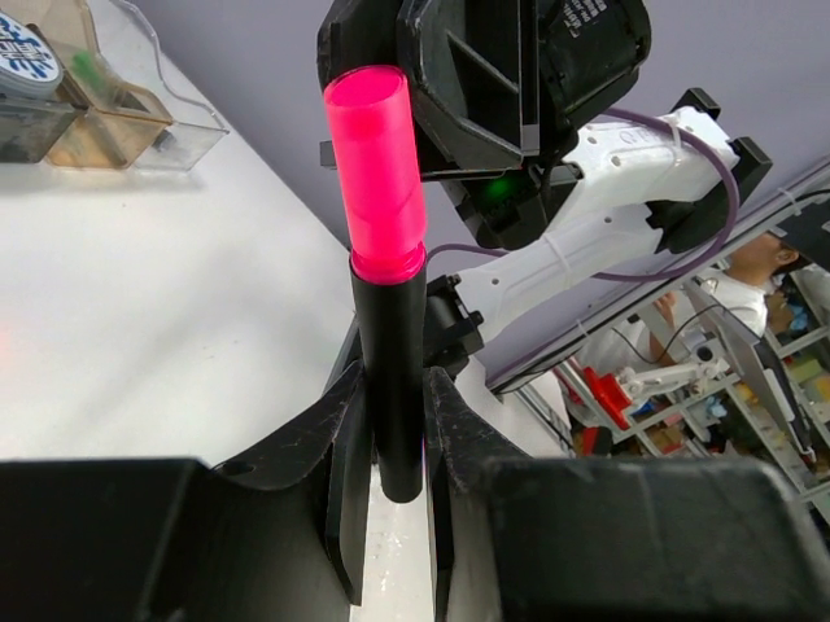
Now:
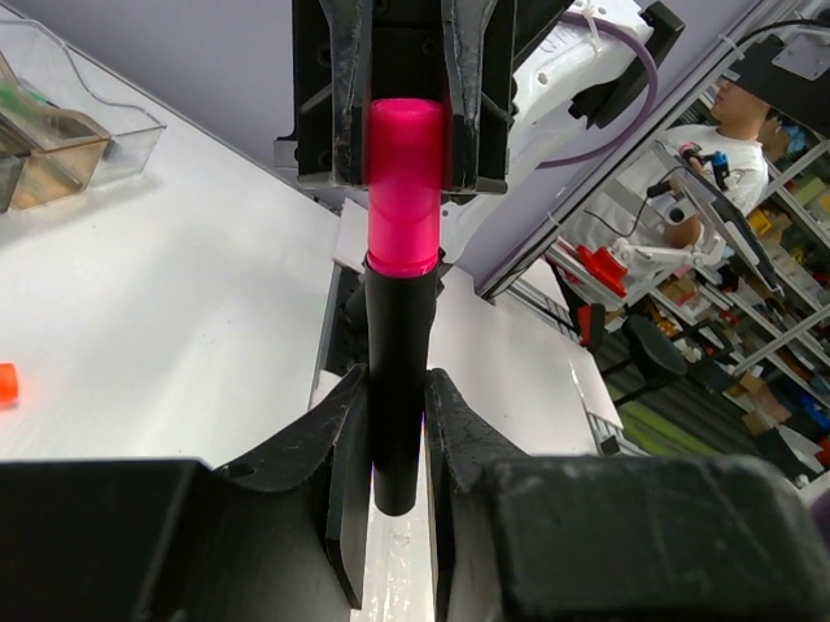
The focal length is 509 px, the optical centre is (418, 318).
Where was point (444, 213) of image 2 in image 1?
[494, 283]
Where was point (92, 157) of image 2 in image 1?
[145, 138]
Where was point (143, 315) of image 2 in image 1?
[146, 308]
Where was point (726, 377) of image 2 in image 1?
hidden
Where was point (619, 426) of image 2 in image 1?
hidden
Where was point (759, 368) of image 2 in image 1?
hidden
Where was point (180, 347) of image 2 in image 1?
[176, 354]
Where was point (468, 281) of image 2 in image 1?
[481, 372]
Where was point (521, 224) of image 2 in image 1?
[548, 326]
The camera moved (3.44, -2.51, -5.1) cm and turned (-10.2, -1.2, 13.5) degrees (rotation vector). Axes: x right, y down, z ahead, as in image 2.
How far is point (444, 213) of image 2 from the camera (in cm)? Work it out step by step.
In image 1: (494, 283)
Lens distortion: small
Corrected for the turn = (494, 283) rotated by (10.2, 1.2, -13.5) degrees = (486, 171)
Shift in x = 486 - 444 = 42 px
Pixels from centre = 486 - 418 = 68 px
Depth = (focal length × move right - pixels from centre × move ahead) / shift = (509 × 3.44 - 68 × (-5.1)) / 42 = (1750.96 - (-346.8)) / 42 = 2097.76 / 42 = 49.9 cm
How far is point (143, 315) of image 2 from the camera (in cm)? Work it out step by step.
In image 1: (146, 308)
Lens distortion: small
Corrected for the turn = (146, 308) rotated by (10.2, 1.2, -13.5) degrees = (152, 281)
Shift in y = 281 - 315 = -34 px
Pixels from centre = 281 - 318 = -37 px
Depth = (focal length × move down - pixels from centre × move ahead) / shift = (509 × (-2.51) - (-37) × (-5.1)) / (-34) = (-1277.59 - 188.7) / (-34) = -1466.29 / (-34) = 43.1 cm
